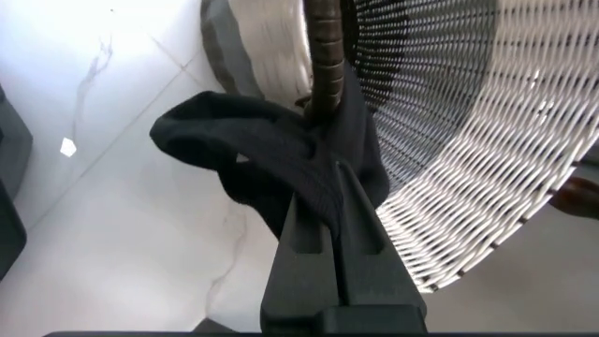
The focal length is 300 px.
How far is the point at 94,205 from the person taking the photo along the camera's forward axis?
560 millimetres

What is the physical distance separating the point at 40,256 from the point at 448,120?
2.389 ft

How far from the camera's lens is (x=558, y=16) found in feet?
1.09

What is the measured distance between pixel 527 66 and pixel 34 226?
0.79 metres

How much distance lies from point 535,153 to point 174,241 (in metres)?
0.65

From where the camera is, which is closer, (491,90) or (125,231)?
(491,90)

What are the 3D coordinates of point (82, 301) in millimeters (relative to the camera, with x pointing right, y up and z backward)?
(-437, -273, -608)

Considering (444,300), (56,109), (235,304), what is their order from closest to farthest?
(56,109) → (235,304) → (444,300)

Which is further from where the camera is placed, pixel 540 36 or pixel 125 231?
pixel 125 231

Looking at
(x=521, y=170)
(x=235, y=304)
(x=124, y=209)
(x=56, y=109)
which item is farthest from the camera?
(x=235, y=304)

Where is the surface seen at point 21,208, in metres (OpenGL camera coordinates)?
(-0.466, -0.069, -0.505)

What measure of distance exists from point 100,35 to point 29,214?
32.8 cm

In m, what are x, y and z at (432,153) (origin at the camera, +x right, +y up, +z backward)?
(0.194, 0.021, -0.439)

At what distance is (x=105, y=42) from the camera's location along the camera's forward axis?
490 millimetres

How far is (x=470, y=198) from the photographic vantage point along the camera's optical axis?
1.204ft

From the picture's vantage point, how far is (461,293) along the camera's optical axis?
945 mm

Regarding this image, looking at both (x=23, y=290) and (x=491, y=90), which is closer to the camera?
(x=491, y=90)

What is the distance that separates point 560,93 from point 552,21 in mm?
81

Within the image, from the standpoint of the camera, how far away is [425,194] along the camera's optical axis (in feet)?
1.33

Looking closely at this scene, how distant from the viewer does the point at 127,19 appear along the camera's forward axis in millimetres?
492

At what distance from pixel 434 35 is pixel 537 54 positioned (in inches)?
5.86

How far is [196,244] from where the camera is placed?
68.0cm

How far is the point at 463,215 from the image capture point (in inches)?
14.06
